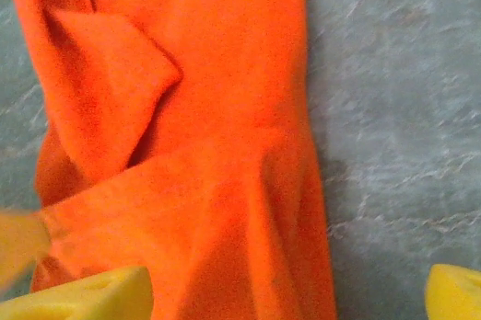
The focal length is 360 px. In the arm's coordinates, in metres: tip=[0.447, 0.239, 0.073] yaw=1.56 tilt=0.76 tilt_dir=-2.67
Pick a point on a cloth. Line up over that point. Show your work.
Cloth: at (166, 34)
Spot straight below the gripper: (342, 261)
Error right in the picture ≈ -0.081 m
Error up in the picture ≈ 0.106 m
Picture right, in the arm's axes = (cos(yaw), sin(yaw)) = (cos(1.56), sin(1.56)) = (0.011, 1.000)
Picture up, in the arm's axes = (-sin(yaw), cos(yaw)) = (-1.000, 0.011)
Move = error right × picture right + error up × picture up = -0.081 × (0.011, 1.000) + 0.106 × (-1.000, 0.011) = (-0.107, -0.080) m
Goal = tip + move = (0.447, 0.239) + (-0.107, -0.080) = (0.340, 0.159) m
Length of the move = √((-0.107)² + (-0.080)²) = 0.134 m
Already lined up (within 0.02 m)? 0.134 ≥ 0.02, so no
